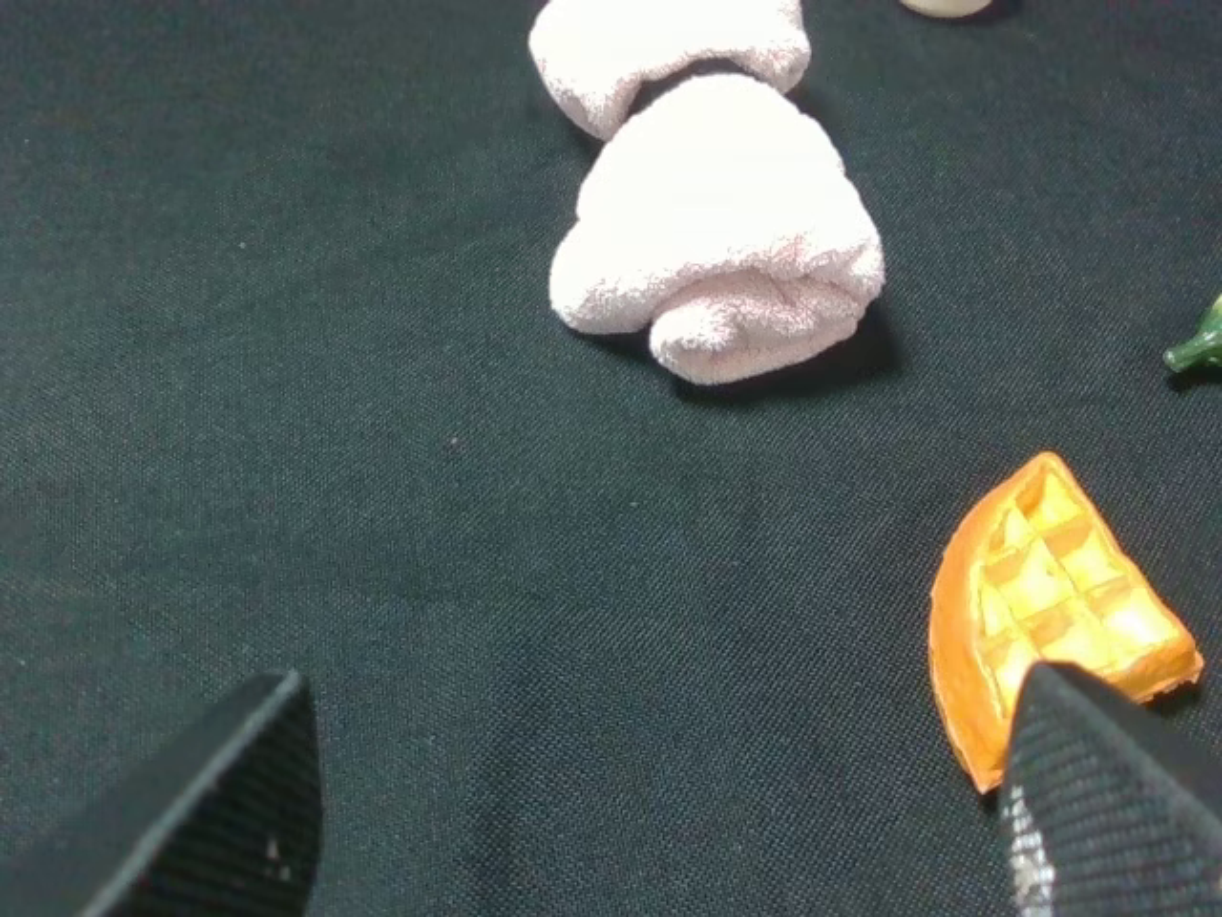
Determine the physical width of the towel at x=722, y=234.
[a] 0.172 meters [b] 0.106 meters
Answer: b
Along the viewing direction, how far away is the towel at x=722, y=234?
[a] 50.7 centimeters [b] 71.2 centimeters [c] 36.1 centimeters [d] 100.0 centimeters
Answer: c
